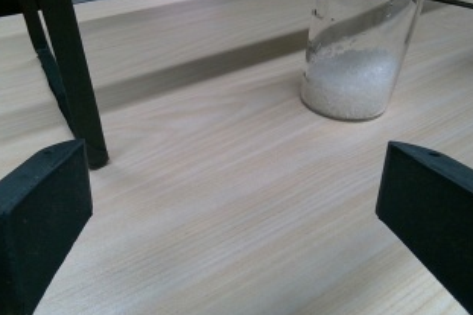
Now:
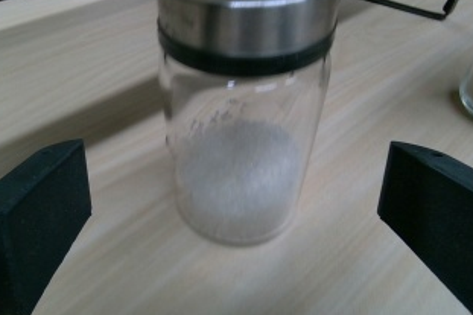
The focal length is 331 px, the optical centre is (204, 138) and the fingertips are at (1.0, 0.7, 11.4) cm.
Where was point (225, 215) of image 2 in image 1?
[341, 93]
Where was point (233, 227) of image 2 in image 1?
[346, 104]
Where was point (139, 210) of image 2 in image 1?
[275, 102]
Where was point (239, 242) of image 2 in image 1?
[348, 118]
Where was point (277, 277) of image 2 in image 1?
[374, 136]
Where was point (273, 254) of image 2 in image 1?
[372, 127]
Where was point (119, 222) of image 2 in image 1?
[261, 107]
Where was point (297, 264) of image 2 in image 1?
[389, 132]
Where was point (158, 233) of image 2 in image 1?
[290, 112]
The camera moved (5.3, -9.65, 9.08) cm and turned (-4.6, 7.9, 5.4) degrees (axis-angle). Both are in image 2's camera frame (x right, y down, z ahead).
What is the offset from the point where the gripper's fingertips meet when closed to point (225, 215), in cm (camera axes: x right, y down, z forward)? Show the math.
Same point in image 1: (341, 93)
Lens distortion: small
Without the rotation = (341, 93) rotated by (4.6, -7.9, -5.4) degrees = (286, 58)
Shift in y = 58 - 215 = -157 px
Pixels from centre = 58 - 138 = -80 px
Depth = (focal length · move down - pixels from centre · move ahead) / shift = (331 · (-9.65) - (-80) · 9.08) / (-157) = (-3194.15 - (-726.4)) / (-157) = -2467.75 / (-157) = 15.7 cm
Right of the camera = (x - centre x) · depth / focal length = (225 - 204) · 15.7 / 331 = 1.0 cm
Down from the camera = (y - centre y) · depth / focal length = (215 - 138) · 15.7 / 331 = 3.7 cm
From the fingertips = (right, down, depth) - fingertips = (1.0, 3.7, 15.7) - (1.0, 0.7, 11.4) = (0.0, 3.0, 4.3) cm
Between the fingers? no
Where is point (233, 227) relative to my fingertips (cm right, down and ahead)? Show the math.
Same point in image 1: (346, 104)
Lens distortion: small
Without the rotation = (346, 104) rotated by (4.6, -7.9, -5.4) degrees = (291, 68)
Shift in y = 68 - 227 = -159 px
Pixels from centre = 68 - 138 = -70 px
Depth = (focal length · move down - pixels from centre · move ahead) / shift = (331 · (-9.65) - (-70) · 9.08) / (-159) = (-3194.15 - (-635.6)) / (-159) = -2558.55 / (-159) = 16.1 cm
Right of the camera = (x - centre x) · depth / focal length = (233 - 204) · 16.1 / 331 = 1.4 cm
Down from the camera = (y - centre y) · depth / focal length = (227 - 138) · 16.1 / 331 = 4.3 cm
From the fingertips = (right, down, depth) - fingertips = (1.4, 4.3, 16.1) - (1.0, 0.7, 11.4) = (0.4, 3.6, 4.7) cm
Between the fingers? no
